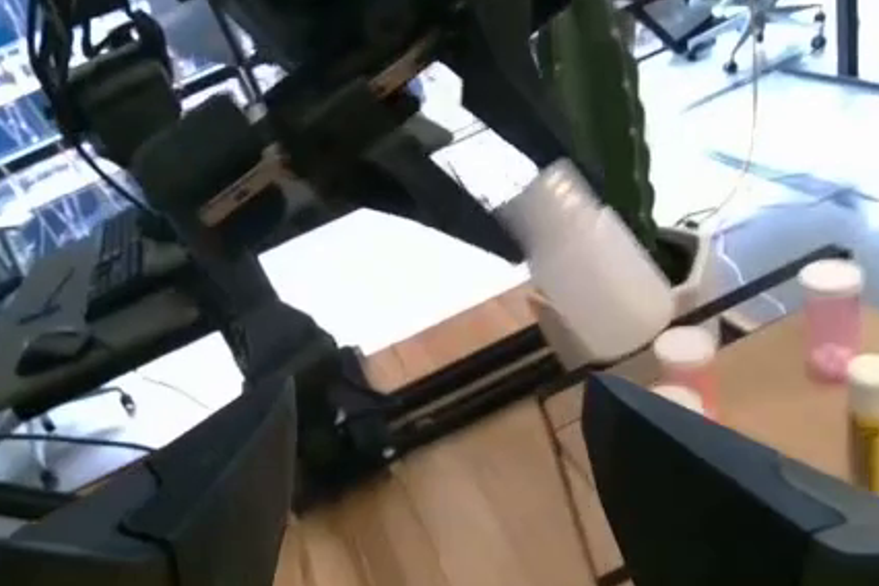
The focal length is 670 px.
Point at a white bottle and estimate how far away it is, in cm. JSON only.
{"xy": [595, 275], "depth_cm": 22.9}
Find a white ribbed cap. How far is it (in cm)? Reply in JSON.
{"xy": [875, 374], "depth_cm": 25.3}
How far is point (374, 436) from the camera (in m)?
0.62
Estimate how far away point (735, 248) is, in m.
2.13
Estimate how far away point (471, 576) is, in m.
0.50
